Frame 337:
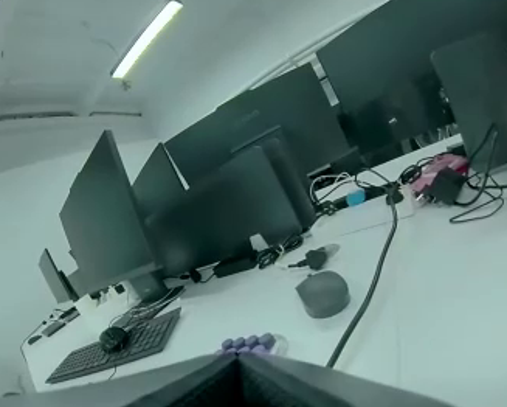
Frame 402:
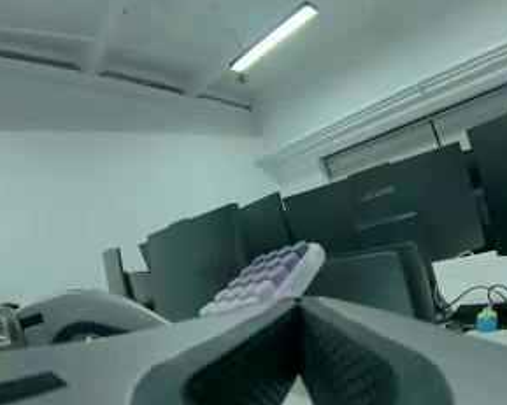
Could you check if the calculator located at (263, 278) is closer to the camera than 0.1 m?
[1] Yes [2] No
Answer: 2
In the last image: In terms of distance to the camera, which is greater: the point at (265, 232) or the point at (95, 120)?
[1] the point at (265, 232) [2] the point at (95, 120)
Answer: 2
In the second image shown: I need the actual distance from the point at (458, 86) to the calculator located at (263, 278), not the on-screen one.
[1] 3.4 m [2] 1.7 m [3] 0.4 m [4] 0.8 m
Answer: 1
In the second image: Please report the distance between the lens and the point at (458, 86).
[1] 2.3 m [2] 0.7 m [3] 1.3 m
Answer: 1
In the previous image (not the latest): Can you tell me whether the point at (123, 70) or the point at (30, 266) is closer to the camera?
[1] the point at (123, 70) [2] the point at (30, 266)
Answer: 2
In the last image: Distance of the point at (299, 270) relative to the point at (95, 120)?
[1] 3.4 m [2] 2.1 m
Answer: 1
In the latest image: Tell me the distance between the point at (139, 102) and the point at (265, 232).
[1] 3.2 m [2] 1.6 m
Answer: 1
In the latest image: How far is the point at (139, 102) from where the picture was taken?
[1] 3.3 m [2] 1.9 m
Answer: 1
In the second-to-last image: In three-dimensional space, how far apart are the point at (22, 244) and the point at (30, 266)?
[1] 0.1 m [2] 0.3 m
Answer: 2
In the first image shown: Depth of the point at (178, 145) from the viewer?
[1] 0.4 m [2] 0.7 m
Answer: 2
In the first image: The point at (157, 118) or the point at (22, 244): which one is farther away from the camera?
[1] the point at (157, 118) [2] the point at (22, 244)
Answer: 1
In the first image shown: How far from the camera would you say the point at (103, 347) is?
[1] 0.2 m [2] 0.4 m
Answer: 2
